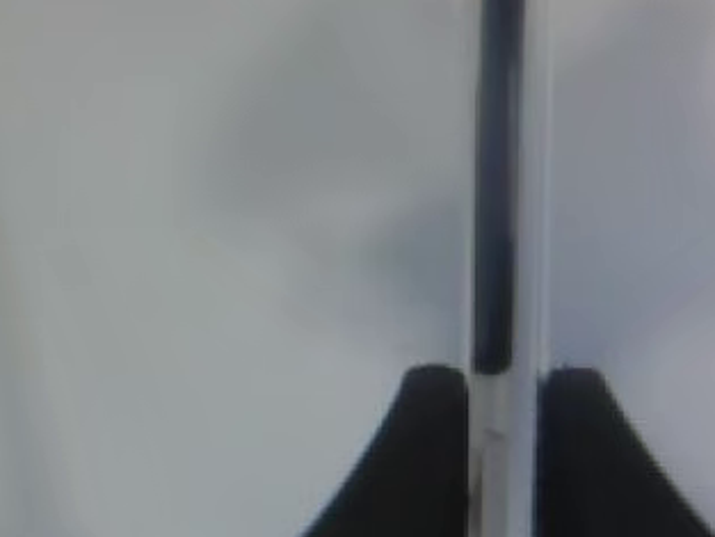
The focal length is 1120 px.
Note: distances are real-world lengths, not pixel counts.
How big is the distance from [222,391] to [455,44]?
0.416ft

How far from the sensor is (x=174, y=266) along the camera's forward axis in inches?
12.46

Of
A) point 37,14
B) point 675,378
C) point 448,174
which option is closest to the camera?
point 675,378

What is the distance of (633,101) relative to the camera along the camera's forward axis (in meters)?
0.334

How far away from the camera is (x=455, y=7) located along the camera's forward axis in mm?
349

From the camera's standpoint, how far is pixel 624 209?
12.55 inches

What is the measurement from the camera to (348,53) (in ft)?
1.128

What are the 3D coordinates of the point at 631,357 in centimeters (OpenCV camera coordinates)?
(7.4, 2.4, 30.1)

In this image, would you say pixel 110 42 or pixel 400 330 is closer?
pixel 400 330

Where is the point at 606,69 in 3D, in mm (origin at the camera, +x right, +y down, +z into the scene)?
(77, -61, 338)

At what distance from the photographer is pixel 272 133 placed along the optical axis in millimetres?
333

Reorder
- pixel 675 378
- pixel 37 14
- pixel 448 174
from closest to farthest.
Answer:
1. pixel 675 378
2. pixel 448 174
3. pixel 37 14

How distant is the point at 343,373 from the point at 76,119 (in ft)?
0.365

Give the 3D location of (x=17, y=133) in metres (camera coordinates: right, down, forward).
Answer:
(-0.097, -0.039, 0.336)

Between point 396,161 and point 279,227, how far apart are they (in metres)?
0.039

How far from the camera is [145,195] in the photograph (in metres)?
0.326

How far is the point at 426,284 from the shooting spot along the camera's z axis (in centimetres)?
31.1

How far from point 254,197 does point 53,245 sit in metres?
0.055

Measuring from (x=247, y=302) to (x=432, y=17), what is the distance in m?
0.109

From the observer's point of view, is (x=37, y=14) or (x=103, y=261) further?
(x=37, y=14)

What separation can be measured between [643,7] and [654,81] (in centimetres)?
2.8

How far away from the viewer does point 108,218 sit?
12.73 inches

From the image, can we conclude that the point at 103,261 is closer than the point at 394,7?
Yes
